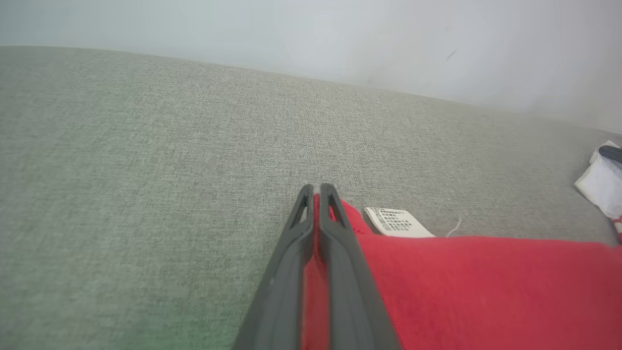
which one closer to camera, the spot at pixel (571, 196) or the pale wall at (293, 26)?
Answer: The spot at pixel (571, 196)
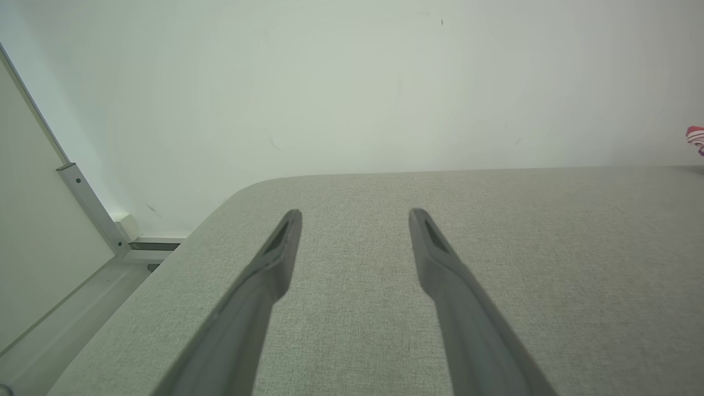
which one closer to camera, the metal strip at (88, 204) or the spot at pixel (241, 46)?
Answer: The spot at pixel (241, 46)
